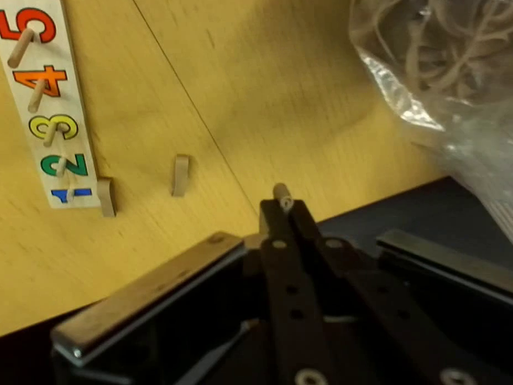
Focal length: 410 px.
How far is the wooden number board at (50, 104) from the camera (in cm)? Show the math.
Actual size ≈ 5.6 cm
Endpoints: (19, 113), (82, 96)
Size in the image = √((82 − 19)² + (113 − 96)²) = 65 px
Depth = focal length × actual size / size in the image = 410 × 5.6 / 65 = 35.3 cm
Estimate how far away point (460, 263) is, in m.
0.113
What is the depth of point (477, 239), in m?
0.477
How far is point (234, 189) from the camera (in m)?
0.446
